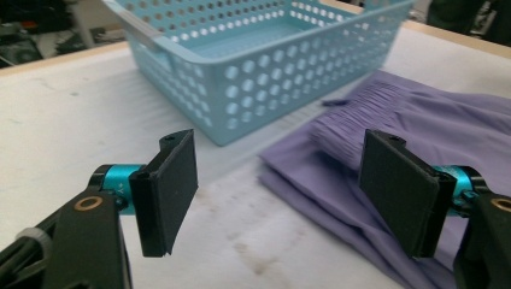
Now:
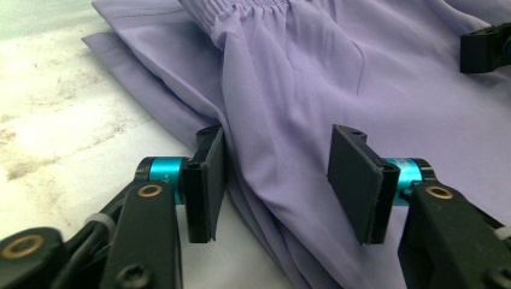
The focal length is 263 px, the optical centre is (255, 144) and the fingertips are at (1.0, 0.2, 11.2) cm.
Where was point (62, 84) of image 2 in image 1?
[254, 207]
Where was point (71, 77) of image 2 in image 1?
[258, 202]
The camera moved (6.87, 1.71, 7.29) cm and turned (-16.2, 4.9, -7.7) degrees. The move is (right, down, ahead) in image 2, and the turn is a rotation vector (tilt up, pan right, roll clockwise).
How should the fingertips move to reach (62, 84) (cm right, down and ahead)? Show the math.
In image 1: (254, 207)
Lens distortion: small
Corrected for the turn = (254, 207) rotated by (16.2, -4.9, 7.7) degrees = (228, 130)
Disparity in x = 228 - 62 = 166 px
Pixels from centre = 228 - 255 = -27 px
Depth = (focal length * move right - pixels from centre * move ahead) / disparity = (263 * 6.87 - (-27) * 7.29) / 166 = (1806.81 - (-196.83)) / 166 = 2003.64 / 166 = 12.1 cm
Right of the camera = (x - centre x) * depth / focal length = (62 - 255) * 12.1 / 263 = -8.9 cm
Down from the camera = (y - centre y) * depth / focal length = (84 - 144) * 12.1 / 263 = -2.8 cm
Offset = (right, down, depth) - fingertips = (-8.9, -2.8, 12.1) - (1.0, 0.2, 11.2) = (-9.9, -3.0, 0.9) cm
If I closed now, would that point be between the fingertips? no
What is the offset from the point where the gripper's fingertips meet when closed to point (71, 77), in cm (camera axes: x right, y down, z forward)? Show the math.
In image 1: (258, 202)
Lens distortion: small
Corrected for the turn = (258, 202) rotated by (16.2, -4.9, 7.7) degrees = (233, 125)
Disparity in x = 233 - 71 = 162 px
Pixels from centre = 233 - 255 = -22 px
Depth = (focal length * move right - pixels from centre * move ahead) / disparity = (263 * 6.87 - (-22) * 7.29) / 162 = (1806.81 - (-160.38)) / 162 = 1967.19 / 162 = 12.1 cm
Right of the camera ≈ -8.6 cm
Down from the camera ≈ -3.2 cm
Offset = (right, down, depth) - fingertips = (-8.6, -3.2, 12.1) - (1.0, 0.2, 11.2) = (-9.6, -3.4, 0.9) cm
If I closed now, would that point be between the fingertips? no
